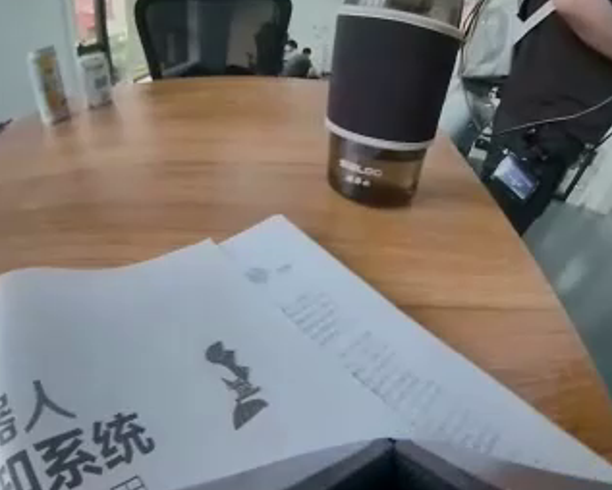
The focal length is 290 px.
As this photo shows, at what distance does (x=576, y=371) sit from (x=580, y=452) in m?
0.06

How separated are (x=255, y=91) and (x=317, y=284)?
54.1 cm

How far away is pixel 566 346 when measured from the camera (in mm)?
132

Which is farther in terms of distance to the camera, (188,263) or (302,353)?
(188,263)

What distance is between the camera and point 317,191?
266 millimetres

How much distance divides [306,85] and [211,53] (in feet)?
1.82

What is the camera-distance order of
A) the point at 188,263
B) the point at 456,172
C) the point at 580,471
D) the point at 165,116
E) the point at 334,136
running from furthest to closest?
the point at 165,116, the point at 456,172, the point at 334,136, the point at 188,263, the point at 580,471

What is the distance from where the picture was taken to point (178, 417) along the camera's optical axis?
0.11 meters

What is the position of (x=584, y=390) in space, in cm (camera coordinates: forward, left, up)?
(10.6, -16.0, -8.3)

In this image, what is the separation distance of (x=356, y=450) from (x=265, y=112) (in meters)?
0.47

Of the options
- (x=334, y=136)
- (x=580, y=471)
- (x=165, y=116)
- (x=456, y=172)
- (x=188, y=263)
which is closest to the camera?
(x=580, y=471)

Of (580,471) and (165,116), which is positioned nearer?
(580,471)

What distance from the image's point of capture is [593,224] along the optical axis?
1.82 metres

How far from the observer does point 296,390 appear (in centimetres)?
11.8

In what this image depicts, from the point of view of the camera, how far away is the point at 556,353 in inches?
5.07

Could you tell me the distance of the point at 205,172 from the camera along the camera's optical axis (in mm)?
295

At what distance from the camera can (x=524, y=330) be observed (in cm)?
14.5

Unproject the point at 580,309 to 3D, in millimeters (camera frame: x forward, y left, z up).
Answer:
(1070, -1422, -300)

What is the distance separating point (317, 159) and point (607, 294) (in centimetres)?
199.3

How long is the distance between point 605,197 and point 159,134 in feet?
10.88

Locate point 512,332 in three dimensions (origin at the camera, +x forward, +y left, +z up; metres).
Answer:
(0.144, -0.126, -0.052)

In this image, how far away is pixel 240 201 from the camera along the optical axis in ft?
0.82
